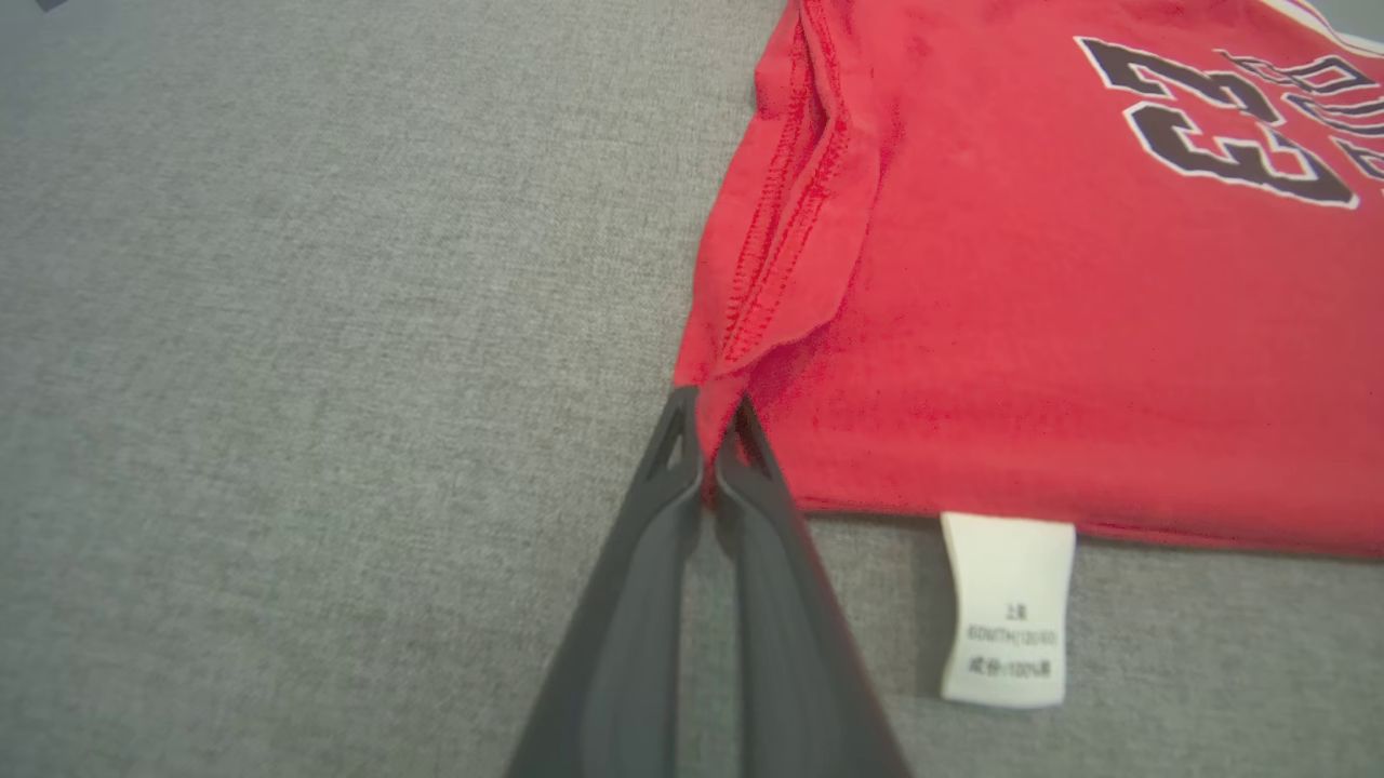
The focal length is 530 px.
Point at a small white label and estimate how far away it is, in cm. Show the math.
Location: (1011, 552)
Opposite edges: (996, 705), (1009, 519)
Span in pixels = √((1009 - 996)² + (705 - 519)²) = 186 px
Physical span ≈ 3.5 cm
Depth = focal length × physical span / span in pixels = 530 × 3.5 / 186 = 10.0 cm
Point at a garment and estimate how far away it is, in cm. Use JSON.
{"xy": [1035, 317], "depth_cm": 13.0}
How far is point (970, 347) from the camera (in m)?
0.123
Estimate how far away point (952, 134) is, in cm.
16.2
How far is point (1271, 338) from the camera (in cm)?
13.2
